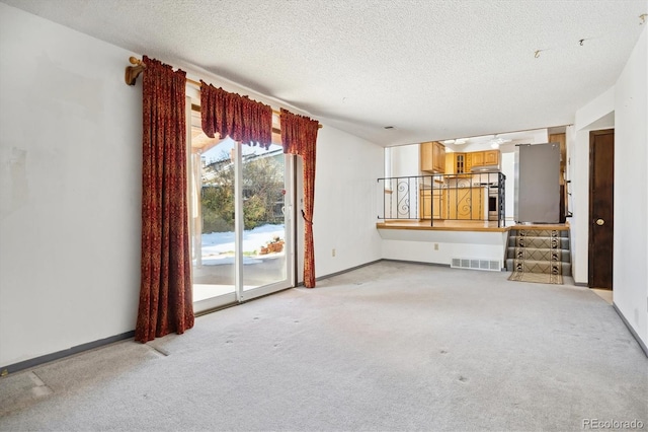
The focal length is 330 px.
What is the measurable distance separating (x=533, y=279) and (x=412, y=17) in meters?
4.46

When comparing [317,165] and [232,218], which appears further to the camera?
[317,165]

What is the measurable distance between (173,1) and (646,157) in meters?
3.54

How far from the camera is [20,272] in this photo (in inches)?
87.0

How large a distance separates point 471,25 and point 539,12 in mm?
421

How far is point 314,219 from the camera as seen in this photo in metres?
4.84

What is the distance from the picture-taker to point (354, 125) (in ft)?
17.0

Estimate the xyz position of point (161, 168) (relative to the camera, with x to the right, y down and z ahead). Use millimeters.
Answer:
(-1404, -407, 2816)

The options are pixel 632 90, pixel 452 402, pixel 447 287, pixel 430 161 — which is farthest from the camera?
pixel 430 161

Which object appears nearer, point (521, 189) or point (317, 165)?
point (317, 165)

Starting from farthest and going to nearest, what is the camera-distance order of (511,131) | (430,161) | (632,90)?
(430,161) → (511,131) → (632,90)

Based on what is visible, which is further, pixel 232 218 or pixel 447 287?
pixel 447 287

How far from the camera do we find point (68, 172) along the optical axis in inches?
96.0

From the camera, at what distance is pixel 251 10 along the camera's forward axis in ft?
7.19

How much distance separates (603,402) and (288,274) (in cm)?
344

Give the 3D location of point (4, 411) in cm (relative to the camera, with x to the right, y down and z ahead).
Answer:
(-173, 106, 177)

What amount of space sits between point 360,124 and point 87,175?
146 inches

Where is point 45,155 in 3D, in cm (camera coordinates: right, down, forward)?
(-199, -43, 232)

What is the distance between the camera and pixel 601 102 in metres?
3.85

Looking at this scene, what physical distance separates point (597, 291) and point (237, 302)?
15.2ft

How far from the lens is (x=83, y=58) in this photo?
2514 mm

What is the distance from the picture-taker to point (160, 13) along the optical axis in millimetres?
2225

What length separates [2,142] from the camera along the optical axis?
2143 mm
